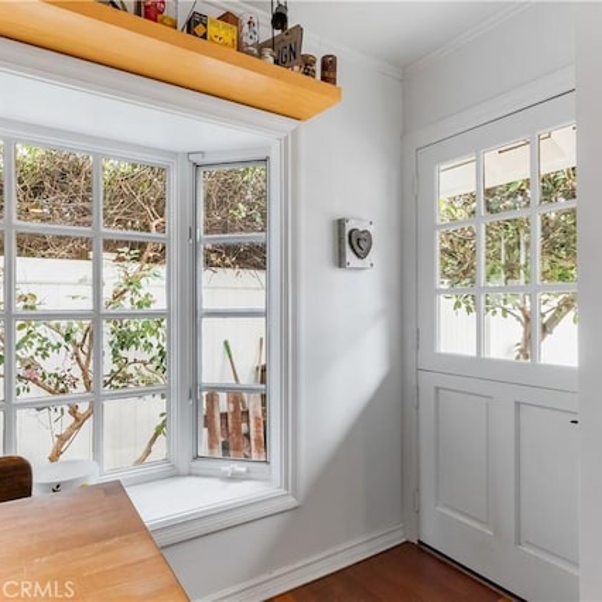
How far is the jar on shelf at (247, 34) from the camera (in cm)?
152.4
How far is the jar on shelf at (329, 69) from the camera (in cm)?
170.8
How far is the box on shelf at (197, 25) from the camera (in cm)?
140.0
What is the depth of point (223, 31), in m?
1.432
